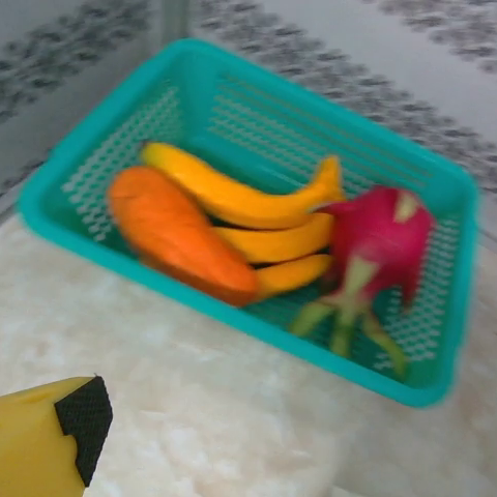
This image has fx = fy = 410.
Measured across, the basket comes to 0.357 m.
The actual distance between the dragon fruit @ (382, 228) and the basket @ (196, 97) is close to 0.251 m.
